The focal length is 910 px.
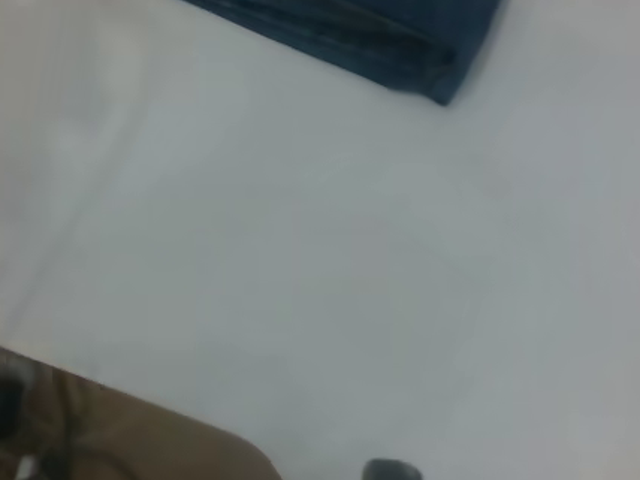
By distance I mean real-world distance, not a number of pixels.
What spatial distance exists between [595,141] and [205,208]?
0.754 feet

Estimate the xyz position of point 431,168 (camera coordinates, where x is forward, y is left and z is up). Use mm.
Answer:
(527, -64, 41)

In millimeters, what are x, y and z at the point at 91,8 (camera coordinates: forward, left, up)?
(621, 154, 157)

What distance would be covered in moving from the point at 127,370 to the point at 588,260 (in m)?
0.28

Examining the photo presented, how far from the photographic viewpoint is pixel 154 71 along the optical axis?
0.59 meters

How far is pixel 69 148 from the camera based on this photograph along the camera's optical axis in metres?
0.60

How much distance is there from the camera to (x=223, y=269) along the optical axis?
0.55m

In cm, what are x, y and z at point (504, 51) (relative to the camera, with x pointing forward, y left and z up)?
(52.9, -10.4, 10.7)

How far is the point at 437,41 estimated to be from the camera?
1.703 feet

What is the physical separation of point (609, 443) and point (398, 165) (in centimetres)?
19.0

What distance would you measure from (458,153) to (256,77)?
0.14 m

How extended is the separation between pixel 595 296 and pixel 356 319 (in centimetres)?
12.9

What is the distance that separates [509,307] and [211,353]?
0.18m

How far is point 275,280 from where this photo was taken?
1.772 ft

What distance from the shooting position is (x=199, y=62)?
586mm

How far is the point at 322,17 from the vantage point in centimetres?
55.2

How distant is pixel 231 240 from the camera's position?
1.816ft

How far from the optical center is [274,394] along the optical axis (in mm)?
525
